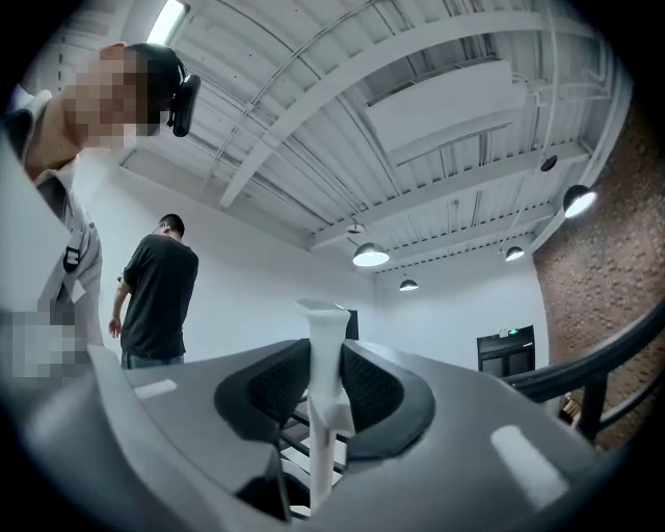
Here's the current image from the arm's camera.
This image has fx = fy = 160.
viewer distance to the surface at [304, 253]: 3250mm
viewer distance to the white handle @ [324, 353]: 99mm
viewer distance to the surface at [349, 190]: 2272mm
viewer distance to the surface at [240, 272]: 2138mm
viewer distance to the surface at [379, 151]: 1633mm
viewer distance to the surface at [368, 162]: 1810mm
